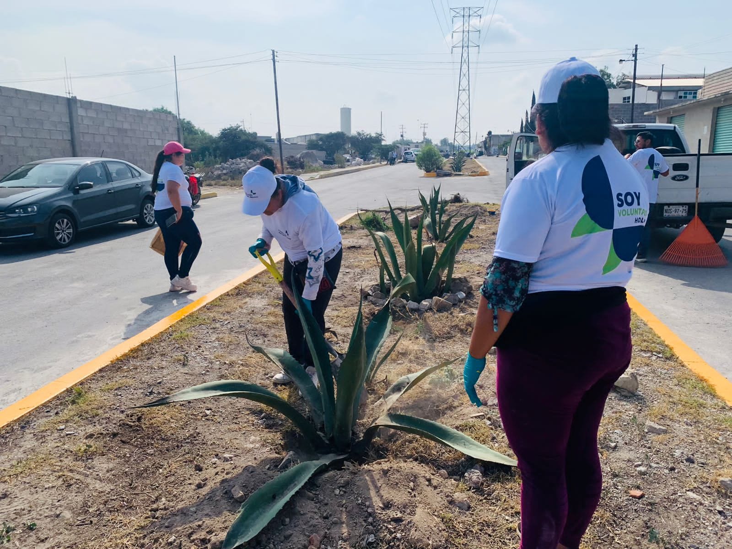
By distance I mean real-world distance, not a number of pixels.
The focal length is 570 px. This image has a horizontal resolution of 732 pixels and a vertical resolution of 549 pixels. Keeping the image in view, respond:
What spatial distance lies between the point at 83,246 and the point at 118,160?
256cm

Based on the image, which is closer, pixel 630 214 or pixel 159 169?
pixel 630 214

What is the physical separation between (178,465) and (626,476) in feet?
7.33

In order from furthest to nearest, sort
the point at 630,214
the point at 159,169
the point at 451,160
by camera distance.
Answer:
the point at 451,160
the point at 159,169
the point at 630,214

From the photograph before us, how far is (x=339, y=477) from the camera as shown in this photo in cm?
269

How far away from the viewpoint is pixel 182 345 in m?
4.62

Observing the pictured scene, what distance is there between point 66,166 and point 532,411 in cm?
1099

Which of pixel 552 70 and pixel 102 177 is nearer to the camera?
pixel 552 70

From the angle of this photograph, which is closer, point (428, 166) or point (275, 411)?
point (275, 411)

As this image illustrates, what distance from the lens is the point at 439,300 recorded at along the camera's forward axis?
17.8 feet

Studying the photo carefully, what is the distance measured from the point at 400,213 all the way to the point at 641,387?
928 cm

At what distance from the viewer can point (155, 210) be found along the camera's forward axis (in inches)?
251

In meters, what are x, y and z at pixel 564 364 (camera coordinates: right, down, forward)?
(0.60, 0.27, 1.74)

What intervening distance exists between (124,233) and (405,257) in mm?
7965

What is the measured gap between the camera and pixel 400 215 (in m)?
12.4

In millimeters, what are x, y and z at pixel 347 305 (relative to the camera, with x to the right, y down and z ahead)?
(-192, 318, 5770)

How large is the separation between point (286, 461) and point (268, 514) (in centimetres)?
62

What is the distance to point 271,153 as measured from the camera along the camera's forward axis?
44062mm

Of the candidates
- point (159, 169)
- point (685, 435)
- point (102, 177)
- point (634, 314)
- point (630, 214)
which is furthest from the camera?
point (102, 177)

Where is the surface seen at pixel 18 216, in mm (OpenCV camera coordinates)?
(-5554, -926, 9109)

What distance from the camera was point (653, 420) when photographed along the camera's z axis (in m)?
3.29

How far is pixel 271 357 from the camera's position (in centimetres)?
331

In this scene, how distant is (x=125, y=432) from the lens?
323 cm
